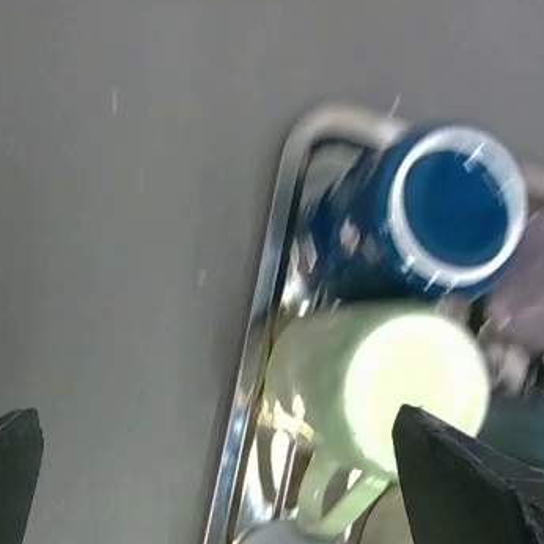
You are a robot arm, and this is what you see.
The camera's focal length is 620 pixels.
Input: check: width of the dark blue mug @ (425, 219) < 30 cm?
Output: yes
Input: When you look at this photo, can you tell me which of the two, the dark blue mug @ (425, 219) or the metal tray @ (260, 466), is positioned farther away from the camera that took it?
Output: the metal tray
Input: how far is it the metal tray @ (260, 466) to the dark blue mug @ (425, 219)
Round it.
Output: approximately 16 cm
